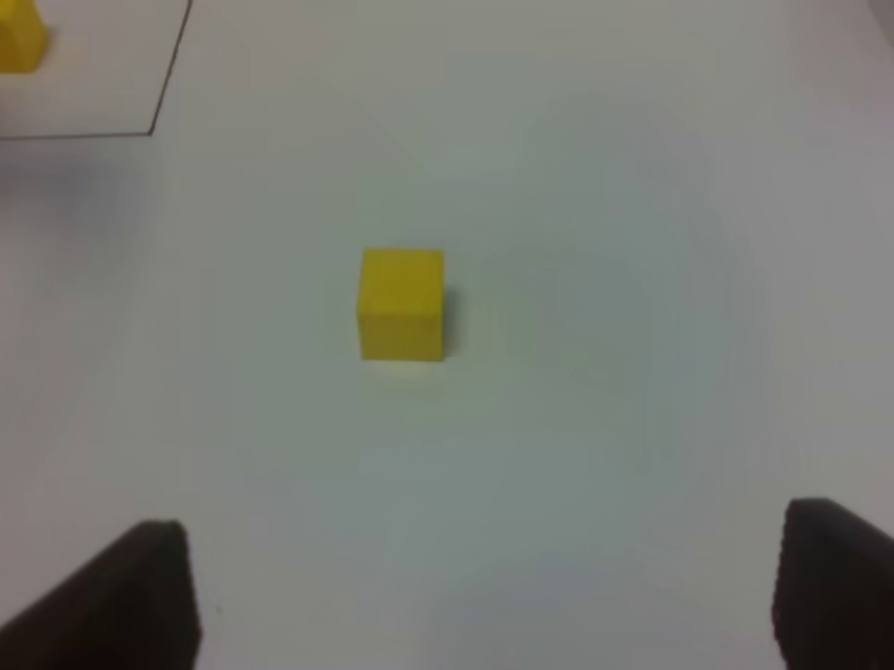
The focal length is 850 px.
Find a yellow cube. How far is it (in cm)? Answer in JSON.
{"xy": [401, 279], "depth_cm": 39.7}
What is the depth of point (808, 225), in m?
0.475
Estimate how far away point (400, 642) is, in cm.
33.2
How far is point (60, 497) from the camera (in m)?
0.367
